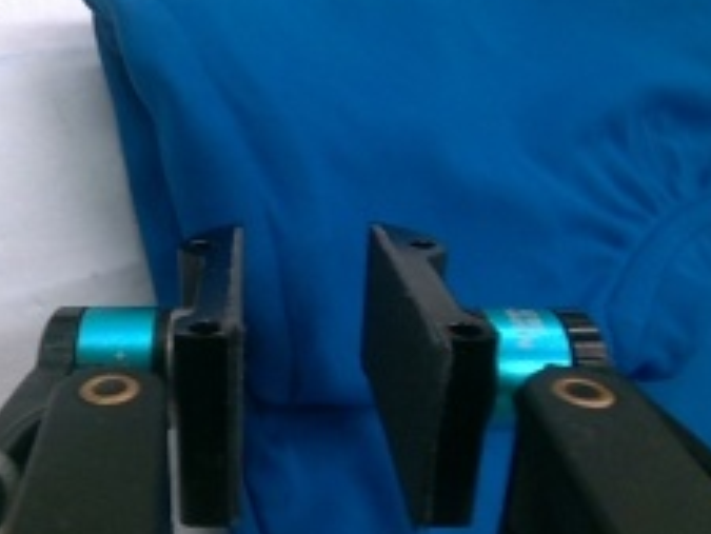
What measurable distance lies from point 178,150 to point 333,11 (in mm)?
73

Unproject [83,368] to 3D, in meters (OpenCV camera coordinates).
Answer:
(-0.032, 0.012, 0.077)

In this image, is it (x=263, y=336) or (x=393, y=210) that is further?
(x=393, y=210)

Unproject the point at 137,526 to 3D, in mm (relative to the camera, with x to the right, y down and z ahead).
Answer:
(-17, 20, 52)

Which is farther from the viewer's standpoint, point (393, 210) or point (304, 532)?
point (393, 210)

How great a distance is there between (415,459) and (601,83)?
16.1cm

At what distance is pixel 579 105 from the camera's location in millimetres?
205

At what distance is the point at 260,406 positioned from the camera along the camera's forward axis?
10.9 centimetres

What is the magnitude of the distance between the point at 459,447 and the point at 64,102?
0.326 feet

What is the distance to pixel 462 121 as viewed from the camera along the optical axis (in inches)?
6.89

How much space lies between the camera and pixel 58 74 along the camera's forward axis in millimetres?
131

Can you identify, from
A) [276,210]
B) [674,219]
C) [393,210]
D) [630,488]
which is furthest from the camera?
[674,219]

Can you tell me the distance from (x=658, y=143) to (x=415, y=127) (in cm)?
9.2

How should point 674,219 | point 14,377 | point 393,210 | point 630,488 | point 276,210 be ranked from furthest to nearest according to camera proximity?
point 674,219, point 393,210, point 276,210, point 14,377, point 630,488

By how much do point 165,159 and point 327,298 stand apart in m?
0.04

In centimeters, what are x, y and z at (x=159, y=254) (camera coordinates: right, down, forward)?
(-3.4, -0.2, 11.7)

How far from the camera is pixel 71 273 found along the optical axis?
0.375 feet

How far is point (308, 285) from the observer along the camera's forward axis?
0.386ft

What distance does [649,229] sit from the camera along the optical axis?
0.657ft

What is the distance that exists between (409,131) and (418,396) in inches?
3.58

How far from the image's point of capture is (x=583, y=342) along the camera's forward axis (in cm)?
9.0

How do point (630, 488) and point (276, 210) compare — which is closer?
point (630, 488)

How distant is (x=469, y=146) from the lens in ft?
0.57
